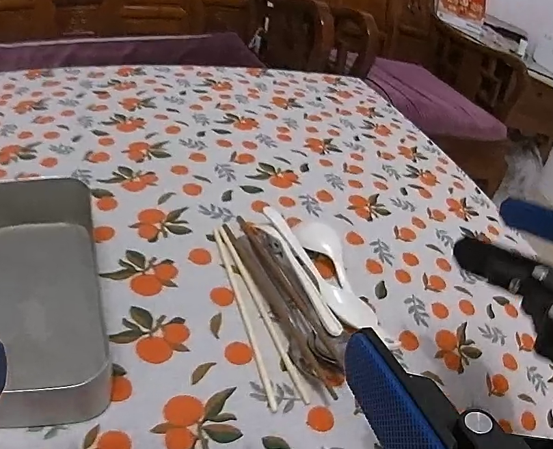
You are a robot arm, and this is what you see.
**Question:** Say the depth of point (34, 426). In metres, please. Format: JSON
**Answer:** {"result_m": 0.217}

**Question:** Judging from the image, how far is point (247, 320) from point (102, 129)? In metres, please. Format: JSON
**Answer:** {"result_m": 0.341}

**Question:** In the actual world, point (157, 182) is how far from point (20, 429)? In metres, please. Format: JSON
**Answer:** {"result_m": 0.300}

**Question:** depth from camera for point (441, 366)
In metres, please. Format: JSON
**Answer:** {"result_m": 0.343}

**Question:** how far away is point (176, 135) from the camera in this shot
In metres, please. Format: JSON
**Answer:** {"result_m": 0.534}

